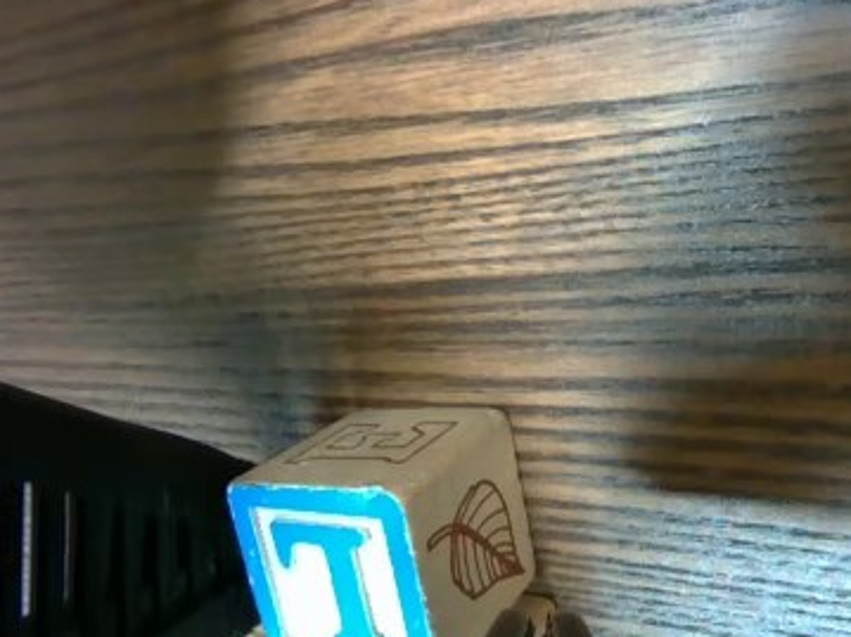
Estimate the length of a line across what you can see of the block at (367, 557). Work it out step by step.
True size ≈ 4.2 cm
Edges: (248, 580), (528, 528)
Apparent size = sqrt((528 - 248)^2 + (580 - 528)^2) = 285 px
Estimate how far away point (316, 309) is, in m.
0.13
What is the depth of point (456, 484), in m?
0.10
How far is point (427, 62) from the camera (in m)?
0.11
